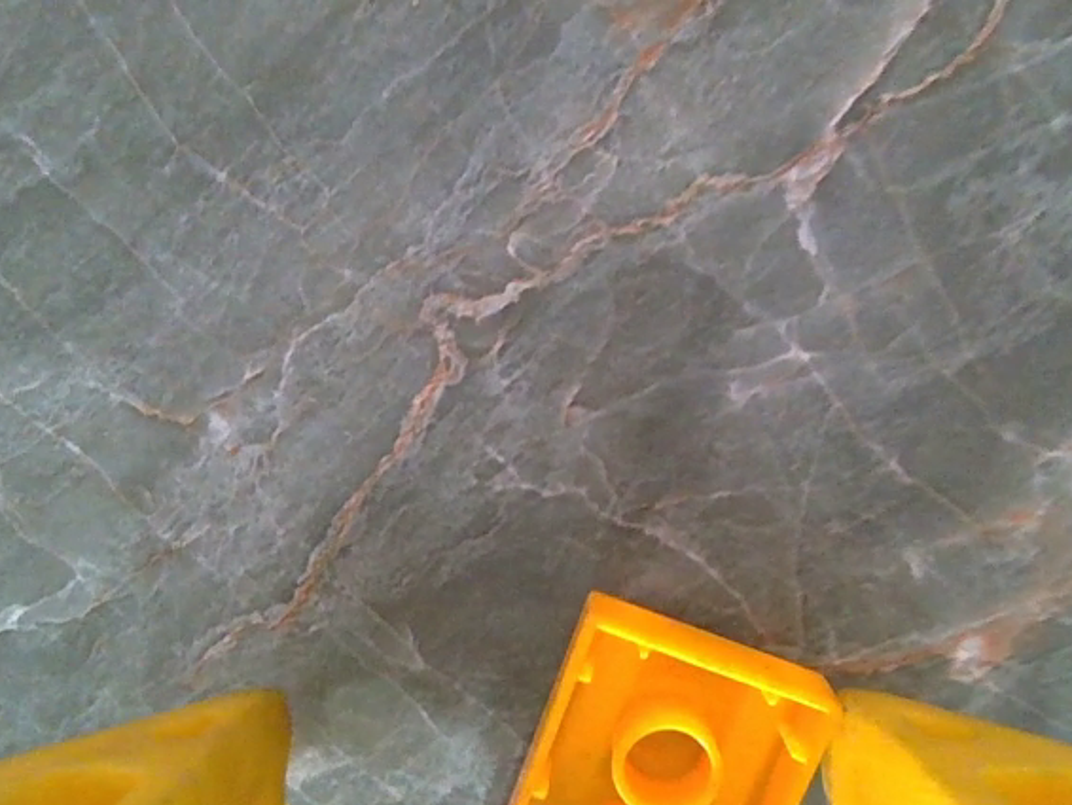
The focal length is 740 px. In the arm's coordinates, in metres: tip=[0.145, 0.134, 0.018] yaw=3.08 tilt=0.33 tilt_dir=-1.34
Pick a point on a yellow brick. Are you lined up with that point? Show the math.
Yellow brick: pixel (675, 779)
Spot straight below the gripper: (560, 724)
Error right in the picture ~ 0.014 m
Error up in the picture ~ -0.007 m
Picture right, in the arm's axes = (cos(yaw), sin(yaw)) = (cos(3.08), sin(3.08)) = (-0.998, 0.062)
Picture up, in the arm's axes = (-sin(yaw), cos(yaw)) = (-0.062, -0.998)
Move = error right * picture right + error up * picture up = 0.014 * (-0.998, 0.062) + (-0.007) * (-0.062, -0.998) = (-0.014, 0.008) m
Goal = tip + move = (0.145, 0.134) + (-0.014, 0.008) = (0.131, 0.142) m
Length of the move = sqrt((-0.014)**2 + 0.008**2) = 0.016 m
Lined up (within 0.02 m)? 0.016 < 0.02, so yes
